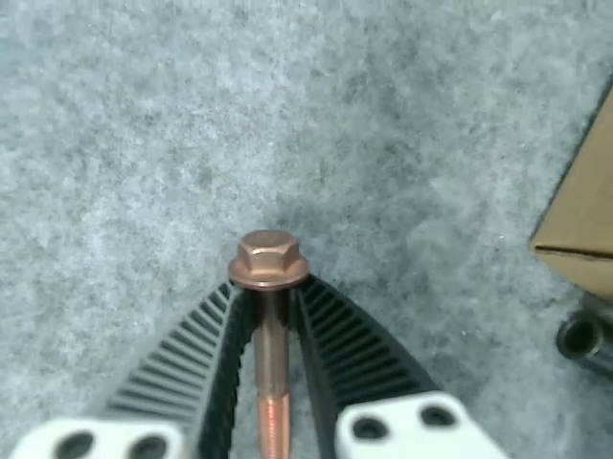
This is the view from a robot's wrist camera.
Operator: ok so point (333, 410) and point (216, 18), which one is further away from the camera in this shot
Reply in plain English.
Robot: It would be point (216, 18).
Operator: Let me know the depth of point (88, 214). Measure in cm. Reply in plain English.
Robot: Depth: 13.5 cm.
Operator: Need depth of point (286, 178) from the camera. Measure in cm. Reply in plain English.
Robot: 14.4 cm, roughly.
